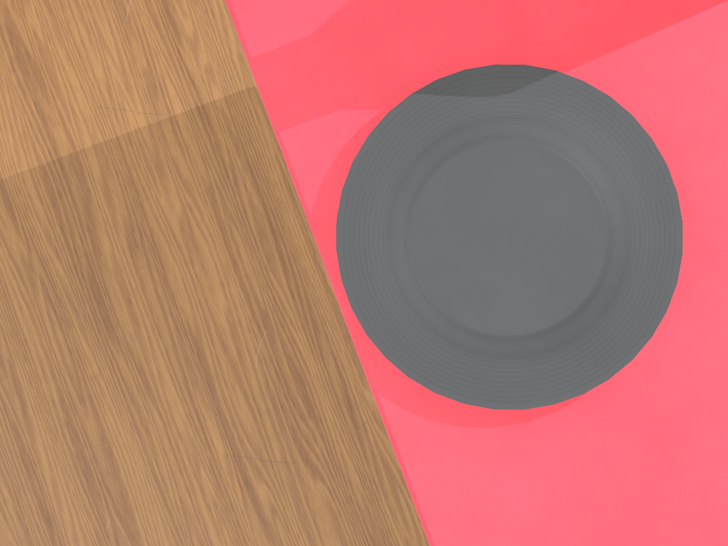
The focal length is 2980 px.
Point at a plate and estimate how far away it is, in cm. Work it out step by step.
Pixel: (509, 237)
Edges: (336, 237), (682, 237)
Size in the image = 682 - 336 = 346 px
True size ≈ 18.1 cm
Depth = focal length * true size / size in the image = 2980 * 18.1 / 346 = 155.9 cm
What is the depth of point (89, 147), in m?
2.405
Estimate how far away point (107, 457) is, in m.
2.383
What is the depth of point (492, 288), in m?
1.566
